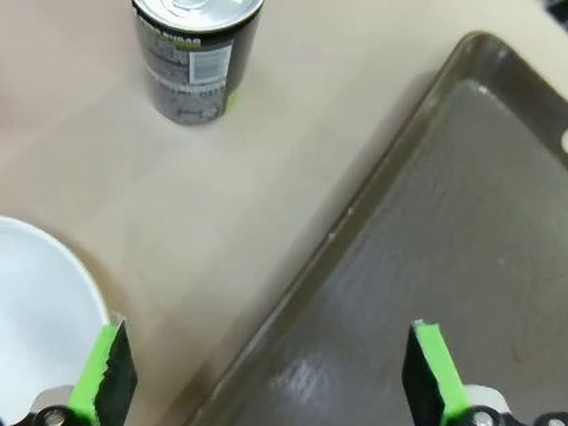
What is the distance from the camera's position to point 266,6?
0.282 metres

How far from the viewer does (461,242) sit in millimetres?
284

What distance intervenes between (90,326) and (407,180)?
0.192 m

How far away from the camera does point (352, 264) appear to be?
0.271 m

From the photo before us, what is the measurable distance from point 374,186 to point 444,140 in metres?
0.063

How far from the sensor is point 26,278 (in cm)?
23.7

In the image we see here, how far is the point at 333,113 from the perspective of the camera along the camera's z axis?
0.924ft

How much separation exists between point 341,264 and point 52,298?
156 mm

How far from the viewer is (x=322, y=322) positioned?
10.38 inches

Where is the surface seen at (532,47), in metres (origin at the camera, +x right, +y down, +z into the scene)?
(0.183, -0.118, 0.319)

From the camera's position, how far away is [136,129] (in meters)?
0.259

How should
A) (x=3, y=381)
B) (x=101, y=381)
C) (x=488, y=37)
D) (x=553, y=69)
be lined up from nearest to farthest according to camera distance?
(x=101, y=381), (x=3, y=381), (x=488, y=37), (x=553, y=69)

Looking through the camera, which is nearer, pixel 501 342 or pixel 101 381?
pixel 101 381

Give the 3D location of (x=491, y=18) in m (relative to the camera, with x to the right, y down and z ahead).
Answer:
(0.149, -0.136, 0.314)

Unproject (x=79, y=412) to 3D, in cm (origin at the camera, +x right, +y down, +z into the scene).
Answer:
(-4.4, 4.4, 9.6)

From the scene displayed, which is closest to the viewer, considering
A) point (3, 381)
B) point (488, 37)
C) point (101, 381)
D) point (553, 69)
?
point (101, 381)

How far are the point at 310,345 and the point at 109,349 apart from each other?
157 millimetres

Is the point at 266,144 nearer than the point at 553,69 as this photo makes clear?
Yes

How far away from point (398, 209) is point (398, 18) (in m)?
0.124

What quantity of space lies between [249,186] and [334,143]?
55 mm

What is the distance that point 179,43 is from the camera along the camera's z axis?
0.535 ft

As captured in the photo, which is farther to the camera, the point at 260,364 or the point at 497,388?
the point at 497,388

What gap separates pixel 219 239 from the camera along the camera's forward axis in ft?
0.859
